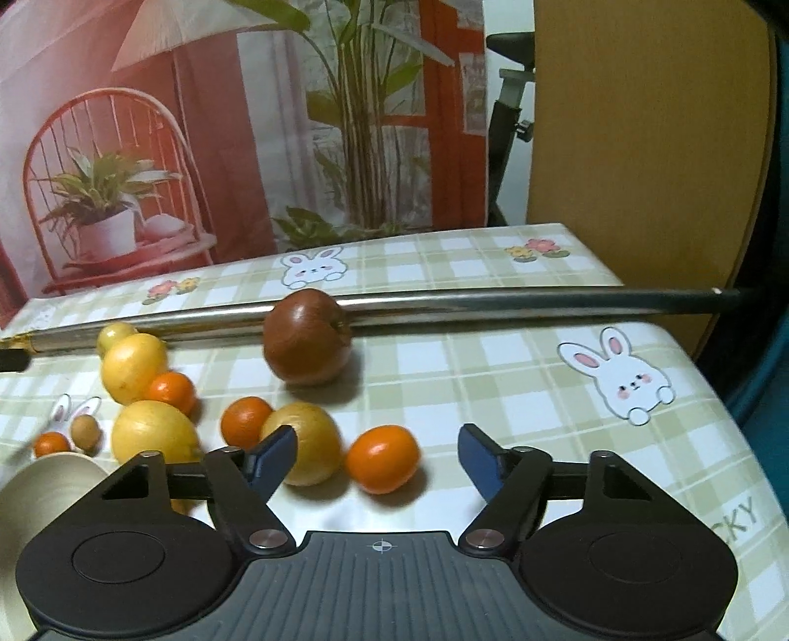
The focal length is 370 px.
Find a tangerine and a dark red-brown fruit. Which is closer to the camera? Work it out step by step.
Tangerine: pixel (382, 459), depth ≈ 17.7 cm
Dark red-brown fruit: pixel (305, 330), depth ≈ 22.4 cm
Compare the depths: 17.7 < 22.4
Closer to the camera: tangerine
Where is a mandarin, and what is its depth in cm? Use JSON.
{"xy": [171, 388], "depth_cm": 22.7}
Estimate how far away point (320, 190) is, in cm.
57.4
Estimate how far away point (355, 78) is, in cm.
45.4
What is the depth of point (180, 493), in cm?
8.1
